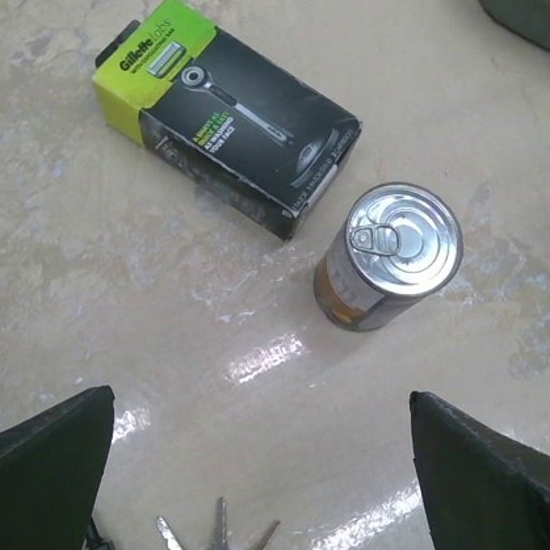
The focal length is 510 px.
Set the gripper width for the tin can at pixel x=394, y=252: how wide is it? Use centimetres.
Roughly 6.5 cm.

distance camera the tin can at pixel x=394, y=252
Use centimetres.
Around 31.0 cm.

